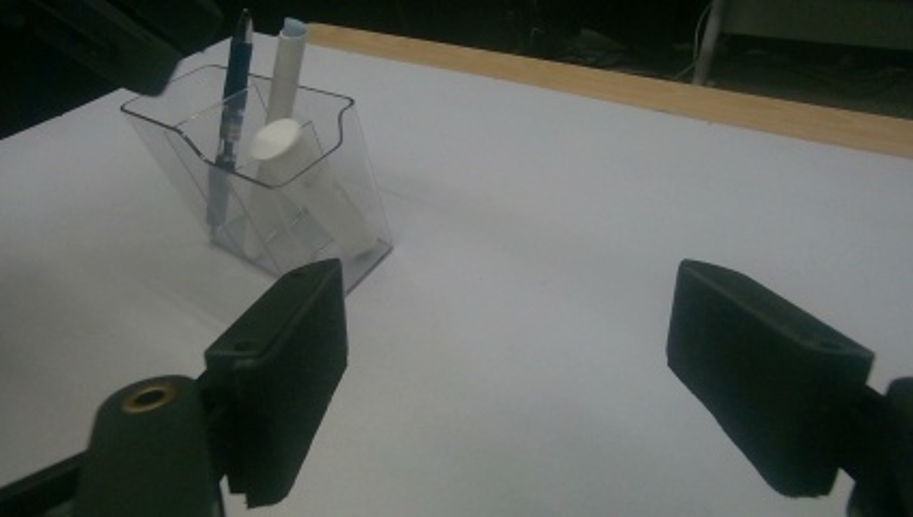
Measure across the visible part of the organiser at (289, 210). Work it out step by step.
Real size: about 16.0 cm
Edge pixels: (212, 68), (357, 281)
Apparent size = sqrt((357 - 212)^2 + (281 - 68)^2) = 258 px
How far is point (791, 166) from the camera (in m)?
0.324
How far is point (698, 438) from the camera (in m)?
0.200
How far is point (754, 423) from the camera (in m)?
0.073
